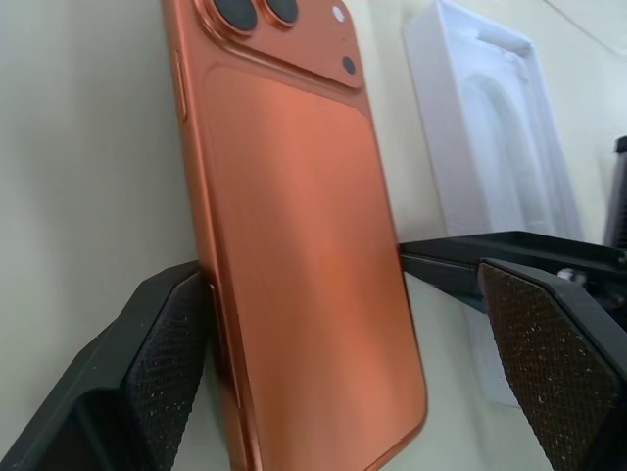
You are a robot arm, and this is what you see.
Which is at less depth: the surface at (214,147) or the surface at (445,263)?
Answer:
The surface at (214,147)
how far away is the surface at (72,282) from the camera in this shot
Answer in cm.
Answer:
~8.6cm
From this vantage point, how far off is the surface at (226,414) in cm?
Answer:
~8.5cm
Can you see whether the surface at (309,134) or the surface at (45,330) is farther from the camera?
Answer:
The surface at (309,134)
What's the range from the camera to the surface at (332,394) in cm?
Answer:
~9.9cm
